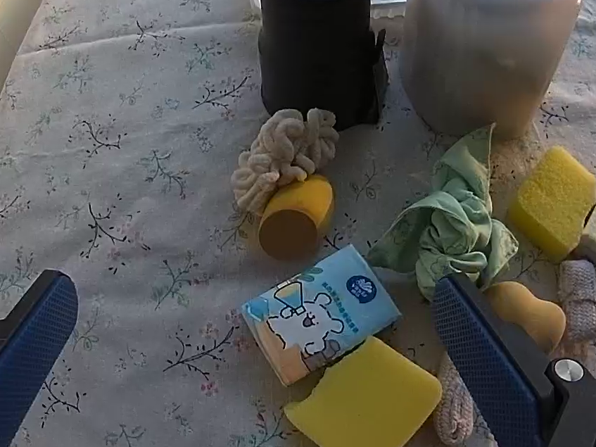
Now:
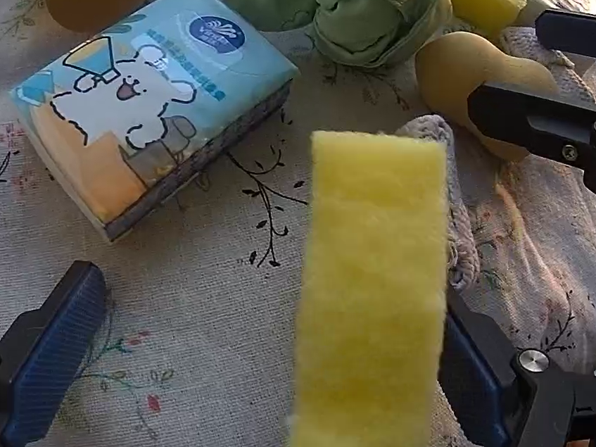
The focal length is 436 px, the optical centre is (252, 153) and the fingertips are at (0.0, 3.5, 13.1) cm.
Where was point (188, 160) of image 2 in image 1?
[334, 359]
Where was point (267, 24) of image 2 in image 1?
[392, 269]
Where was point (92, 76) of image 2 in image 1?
[290, 309]
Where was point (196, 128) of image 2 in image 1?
[340, 347]
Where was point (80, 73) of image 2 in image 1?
[283, 305]
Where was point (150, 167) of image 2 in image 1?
[314, 364]
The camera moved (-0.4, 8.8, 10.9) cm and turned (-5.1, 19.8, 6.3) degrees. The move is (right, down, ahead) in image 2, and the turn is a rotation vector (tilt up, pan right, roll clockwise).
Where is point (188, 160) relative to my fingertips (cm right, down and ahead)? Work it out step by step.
Same point in image 1: (334, 359)
Lens distortion: too large to triangulate
Estimated depth ≈ 11.8 cm
Right of the camera = (x - centre x) · depth / focal length = (188 - 252) · 11.8 / 436 = -1.7 cm
Down from the camera = (y - centre y) · depth / focal length = (160 - 153) · 11.8 / 436 = 0.2 cm
Offset = (right, down, depth) - fingertips = (-1.7, 0.2, 11.8) - (0.0, 3.5, 13.1) = (-1.7, -3.3, -1.3) cm
Between the fingers? no
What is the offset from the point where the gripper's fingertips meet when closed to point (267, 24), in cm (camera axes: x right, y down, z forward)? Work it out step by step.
Same point in image 1: (392, 269)
Lens distortion: small
With the camera's turn undone = (392, 269) rotated by (5.1, -19.8, -6.3) degrees = (245, 216)
Shift in y = 216 - 24 = 192 px
Pixels from centre = 216 - 153 = 63 px
Depth = (focal length · move down - pixels from centre · move ahead) / shift = (436 · 8.8 - 63 · 10.9) / 192 = (3836.8 - 686.7) / 192 = 3150.1 / 192 = 16.4 cm
Right of the camera ≈ 0.6 cm
Down from the camera ≈ -5.0 cm
Offset = (right, down, depth) - fingertips = (0.6, -5.0, 16.4) - (0.0, 3.5, 13.1) = (0.6, -8.5, 3.3) cm
Between the fingers? no
